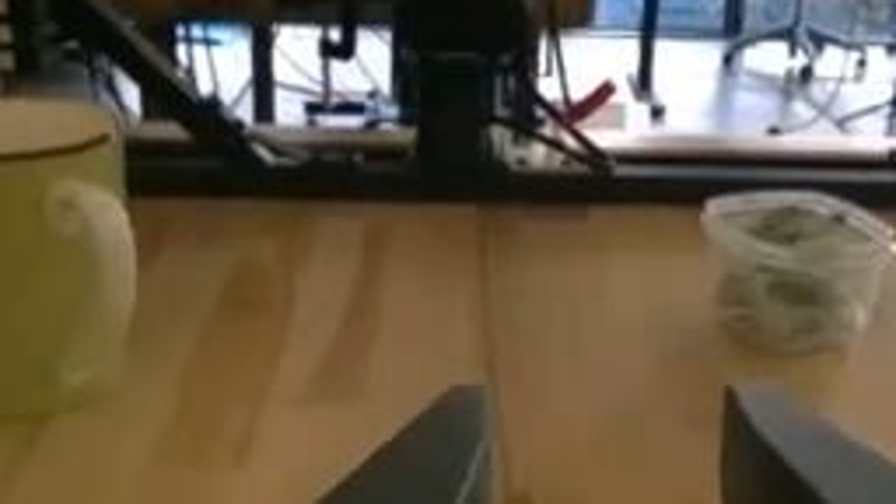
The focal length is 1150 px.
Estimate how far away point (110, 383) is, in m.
0.493
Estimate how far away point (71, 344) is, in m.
0.467
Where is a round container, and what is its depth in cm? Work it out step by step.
Pixel: (799, 246)
Edges: (719, 273), (883, 273)
Size in the image = 883 - 719 = 164 px
True size ~ 7.9 cm
Distance from the camera = focal length * true size / size in the image = 1150 * 7.9 / 164 = 55.4 cm
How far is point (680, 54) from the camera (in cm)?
428.8
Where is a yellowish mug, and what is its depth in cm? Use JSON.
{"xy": [8, 169], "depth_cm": 43.1}
